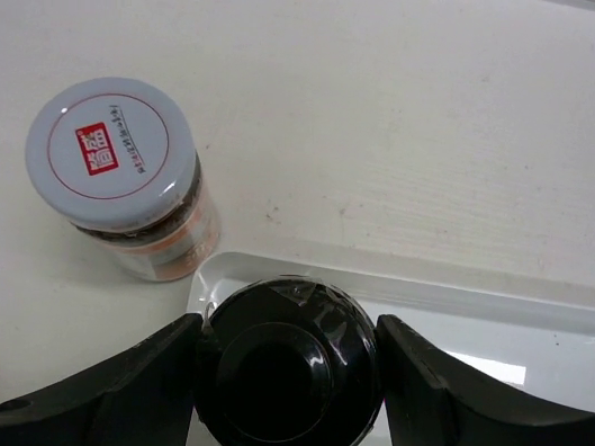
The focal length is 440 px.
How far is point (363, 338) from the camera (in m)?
0.124
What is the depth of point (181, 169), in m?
0.166
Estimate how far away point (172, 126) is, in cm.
16.8
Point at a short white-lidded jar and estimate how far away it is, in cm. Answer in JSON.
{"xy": [113, 160], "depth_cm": 16.3}
